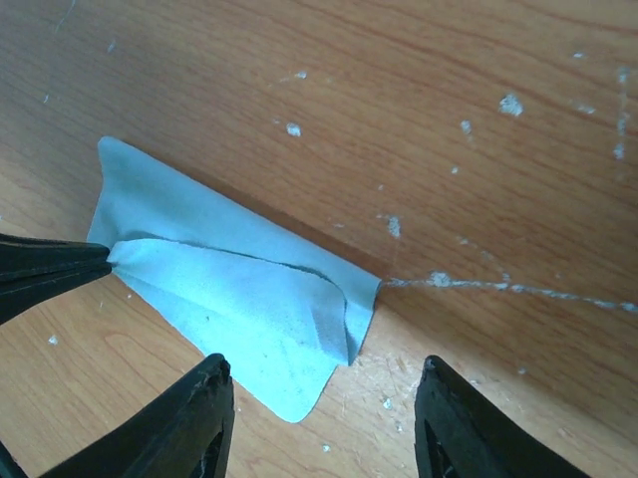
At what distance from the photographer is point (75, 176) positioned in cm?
19.2

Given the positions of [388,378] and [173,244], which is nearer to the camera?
[388,378]

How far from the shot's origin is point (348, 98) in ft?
0.412

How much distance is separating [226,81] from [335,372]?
0.114 meters

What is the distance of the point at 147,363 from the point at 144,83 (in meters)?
0.125

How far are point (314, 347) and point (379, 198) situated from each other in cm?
5.5

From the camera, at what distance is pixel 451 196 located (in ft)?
0.373

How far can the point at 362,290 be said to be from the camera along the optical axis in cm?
12.6

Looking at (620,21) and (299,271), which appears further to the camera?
(299,271)

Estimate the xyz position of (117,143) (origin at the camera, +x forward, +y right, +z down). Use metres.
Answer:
(0.174, -0.090, -0.042)

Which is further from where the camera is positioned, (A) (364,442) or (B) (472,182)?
(A) (364,442)

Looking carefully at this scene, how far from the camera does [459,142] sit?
112mm

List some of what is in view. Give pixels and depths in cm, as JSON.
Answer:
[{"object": "cloth", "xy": [240, 300], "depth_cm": 14.8}]

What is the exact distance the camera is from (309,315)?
134mm

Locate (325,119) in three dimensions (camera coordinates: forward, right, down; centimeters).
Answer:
(13.0, 0.2, -3.9)

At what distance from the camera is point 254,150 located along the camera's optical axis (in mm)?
143

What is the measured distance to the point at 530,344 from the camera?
10.7 centimetres

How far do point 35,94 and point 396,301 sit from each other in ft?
0.694
